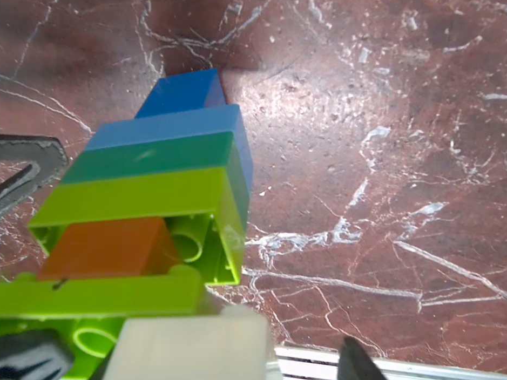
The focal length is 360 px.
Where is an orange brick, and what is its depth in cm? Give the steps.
Position in the image: (129, 246)
Edge pixels: (51, 254), (173, 244)
Apparent span = sqrt((173 - 51)^2 + (254 - 244)^2) = 122 px
Actual span: about 3.5 cm
Depth = focal length * actual span / apparent span = 360 * 3.5 / 122 = 10.3 cm
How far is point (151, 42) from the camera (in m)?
0.184
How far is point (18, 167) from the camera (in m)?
0.243
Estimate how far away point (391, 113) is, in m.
0.189
